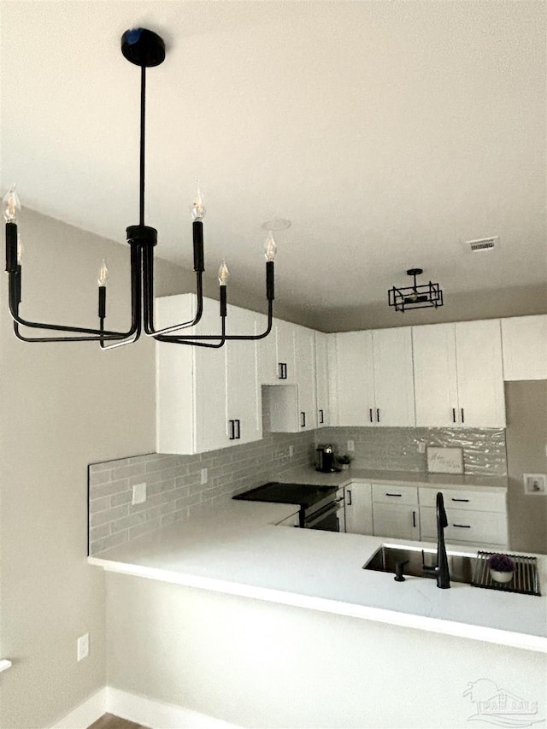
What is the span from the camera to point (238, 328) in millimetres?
3273

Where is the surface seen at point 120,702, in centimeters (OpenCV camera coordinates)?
(-82, 180, 258)

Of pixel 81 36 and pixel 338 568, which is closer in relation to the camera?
pixel 81 36

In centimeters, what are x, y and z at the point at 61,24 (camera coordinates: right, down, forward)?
(-51, -83, 118)

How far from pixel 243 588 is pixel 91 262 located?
1.82m

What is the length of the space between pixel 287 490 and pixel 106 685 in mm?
1867

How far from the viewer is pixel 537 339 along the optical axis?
4090 millimetres

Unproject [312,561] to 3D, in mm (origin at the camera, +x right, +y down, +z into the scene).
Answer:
(190, 963, 2363)

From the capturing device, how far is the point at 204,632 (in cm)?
242

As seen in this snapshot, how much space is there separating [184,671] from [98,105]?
255 cm

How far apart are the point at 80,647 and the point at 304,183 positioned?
8.28 ft

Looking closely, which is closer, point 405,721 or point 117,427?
point 405,721

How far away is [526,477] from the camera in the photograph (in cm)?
425

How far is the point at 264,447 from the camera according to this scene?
4.30 metres

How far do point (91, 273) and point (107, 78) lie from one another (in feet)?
4.52

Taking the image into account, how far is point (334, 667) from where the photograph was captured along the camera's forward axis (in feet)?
7.02

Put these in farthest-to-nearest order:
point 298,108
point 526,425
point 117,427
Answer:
1. point 526,425
2. point 117,427
3. point 298,108

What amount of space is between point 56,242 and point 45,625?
6.06 feet

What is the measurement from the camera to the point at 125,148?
1755mm

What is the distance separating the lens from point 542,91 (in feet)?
4.79

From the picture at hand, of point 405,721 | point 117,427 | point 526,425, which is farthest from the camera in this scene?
point 526,425

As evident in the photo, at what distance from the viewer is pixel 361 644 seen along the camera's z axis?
2.10m
